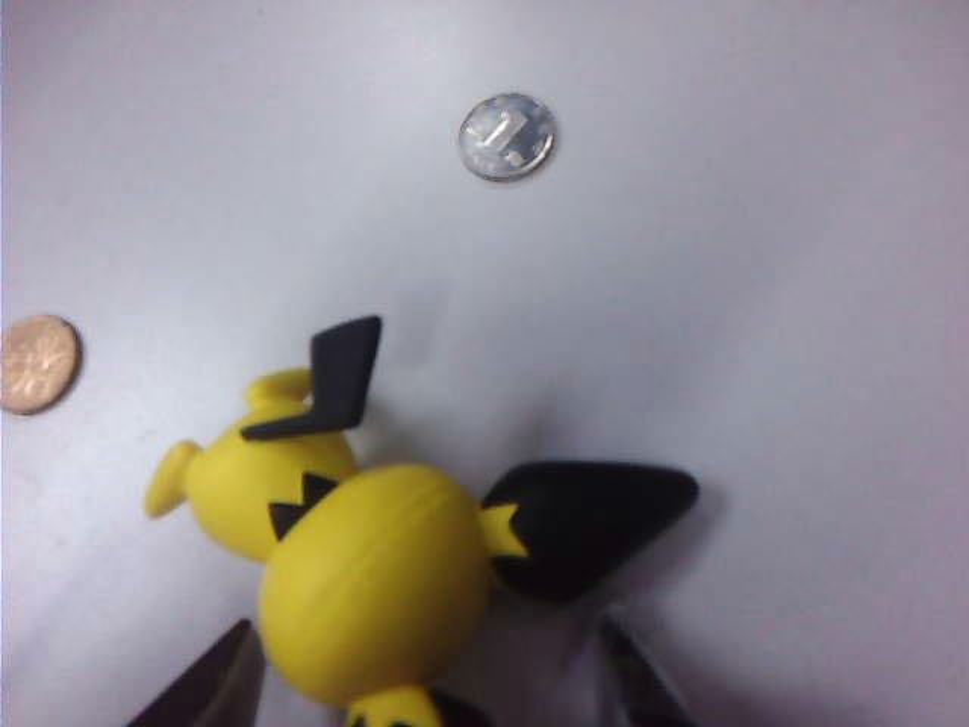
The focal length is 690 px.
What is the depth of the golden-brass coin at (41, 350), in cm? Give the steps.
Physical size ≈ 2.0 cm
Opposite edges: (41, 315), (41, 411)
Apparent size = 411 - 315 = 96 px
Distance = focal length * physical size / apparent size = 690 * 2.0 / 96 = 14.4 cm
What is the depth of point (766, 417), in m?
0.11
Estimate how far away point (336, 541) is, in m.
0.09
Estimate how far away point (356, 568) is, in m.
0.08
